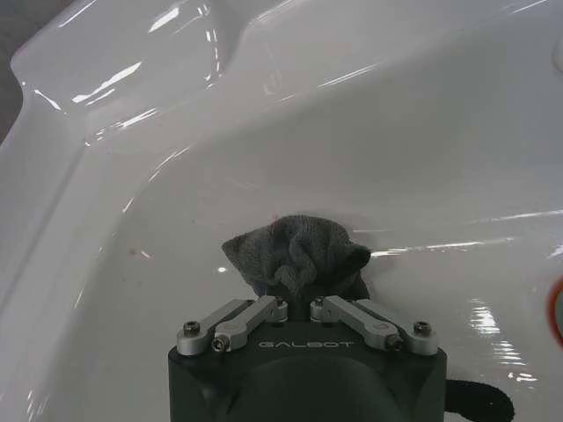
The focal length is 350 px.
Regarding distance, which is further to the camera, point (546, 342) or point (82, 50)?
point (82, 50)

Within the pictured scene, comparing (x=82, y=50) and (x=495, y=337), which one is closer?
(x=495, y=337)

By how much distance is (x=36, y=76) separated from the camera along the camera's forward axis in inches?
12.90

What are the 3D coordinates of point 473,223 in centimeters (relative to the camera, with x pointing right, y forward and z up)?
(13.2, 23.0, -0.7)

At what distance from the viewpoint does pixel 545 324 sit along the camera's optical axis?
202 millimetres

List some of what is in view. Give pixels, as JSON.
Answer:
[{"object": "wet ceramic", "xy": [177, 176]}, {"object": "dark grey towel", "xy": [295, 253]}]

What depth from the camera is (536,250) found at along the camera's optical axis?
0.213 m

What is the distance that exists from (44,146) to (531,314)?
0.421 meters

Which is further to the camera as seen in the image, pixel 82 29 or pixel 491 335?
pixel 82 29

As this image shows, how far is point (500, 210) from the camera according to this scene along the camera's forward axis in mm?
221

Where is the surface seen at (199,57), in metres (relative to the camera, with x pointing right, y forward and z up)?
(-0.064, 0.280, 0.128)

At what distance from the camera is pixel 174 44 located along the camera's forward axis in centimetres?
28.3

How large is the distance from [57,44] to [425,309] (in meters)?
0.382

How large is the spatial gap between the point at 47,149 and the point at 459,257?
1.223ft

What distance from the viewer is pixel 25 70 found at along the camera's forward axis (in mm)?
327

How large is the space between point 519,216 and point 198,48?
264 millimetres

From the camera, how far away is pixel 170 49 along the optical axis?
0.286 m

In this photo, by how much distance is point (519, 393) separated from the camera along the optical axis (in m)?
0.191
